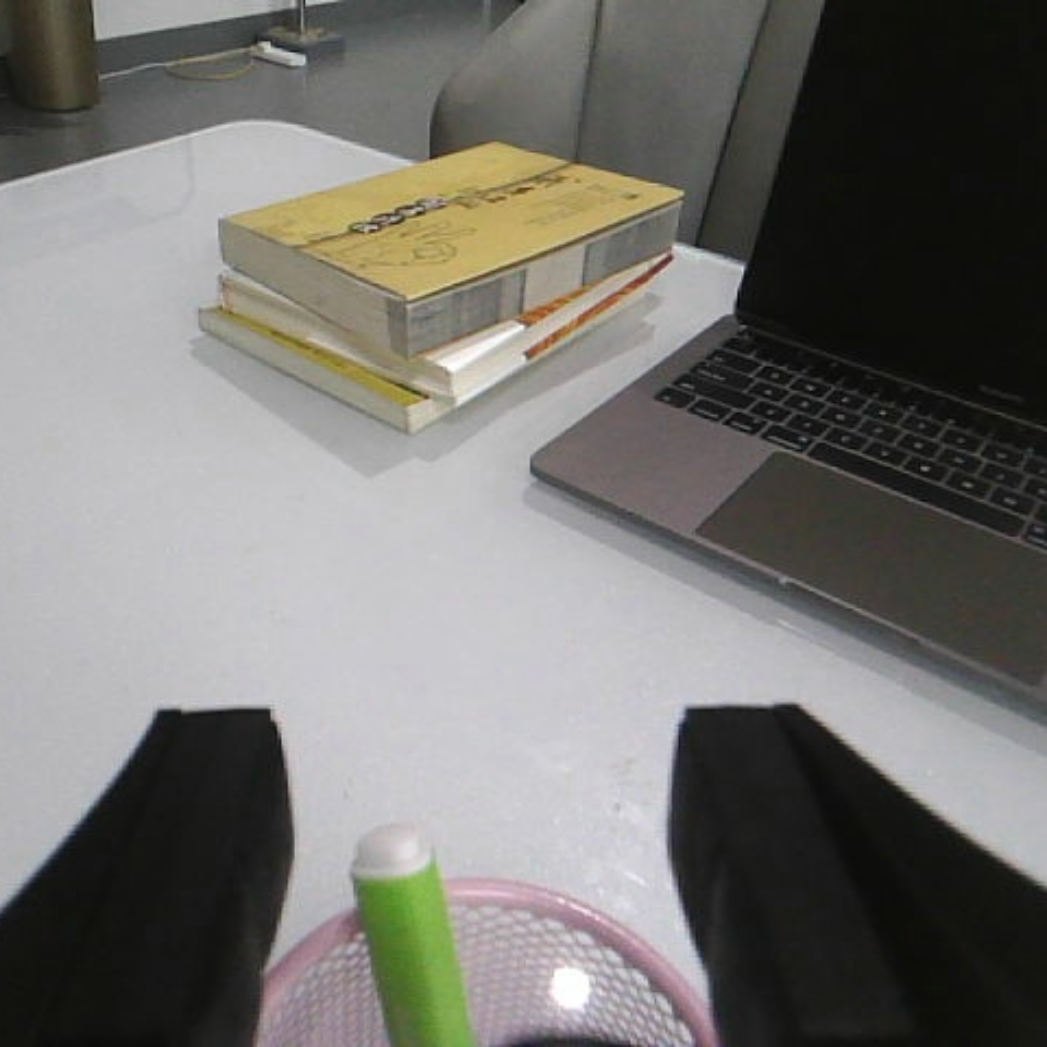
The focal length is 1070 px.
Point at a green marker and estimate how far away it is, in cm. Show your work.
Location: (400, 893)
Opposite edges: (370, 949), (450, 930)
Span in pixels = sqrt((450 - 370)^2 + (949 - 930)^2) = 82 px
True span ≈ 1.4 cm
Depth = focal length * true span / span in pixels = 1070 * 1.4 / 82 = 18.3 cm
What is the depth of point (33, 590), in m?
0.410
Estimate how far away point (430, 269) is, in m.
0.497
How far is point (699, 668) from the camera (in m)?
0.391
